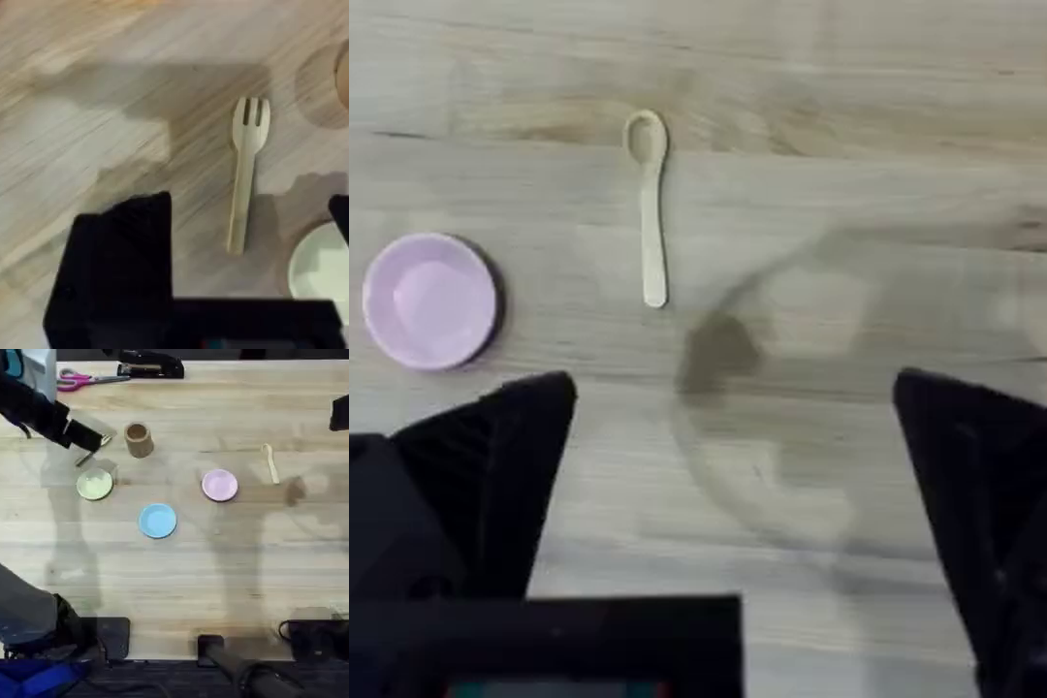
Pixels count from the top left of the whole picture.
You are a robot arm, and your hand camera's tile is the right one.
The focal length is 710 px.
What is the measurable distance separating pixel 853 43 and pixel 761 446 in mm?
232

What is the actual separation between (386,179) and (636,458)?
0.220 metres

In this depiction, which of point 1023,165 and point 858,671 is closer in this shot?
point 1023,165

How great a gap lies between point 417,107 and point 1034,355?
0.380m

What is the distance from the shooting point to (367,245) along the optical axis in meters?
0.426

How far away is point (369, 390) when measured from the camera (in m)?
0.432

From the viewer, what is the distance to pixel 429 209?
1.380ft

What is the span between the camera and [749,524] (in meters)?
0.412

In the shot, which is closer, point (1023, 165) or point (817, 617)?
point (1023, 165)

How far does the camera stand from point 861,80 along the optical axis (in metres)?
0.388

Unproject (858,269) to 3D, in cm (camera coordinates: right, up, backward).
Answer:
(9.0, 4.4, -39.5)

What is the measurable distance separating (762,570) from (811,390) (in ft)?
0.358

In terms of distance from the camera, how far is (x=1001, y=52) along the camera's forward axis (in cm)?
37.9

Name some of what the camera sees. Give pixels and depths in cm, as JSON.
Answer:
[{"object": "small round pink plate", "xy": [431, 301], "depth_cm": 41.9}, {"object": "spoon", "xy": [652, 204], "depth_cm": 40.1}]

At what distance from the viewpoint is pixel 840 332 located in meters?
0.399

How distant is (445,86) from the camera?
41.5cm

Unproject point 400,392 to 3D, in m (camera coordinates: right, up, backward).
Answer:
(-0.177, -0.026, -0.430)
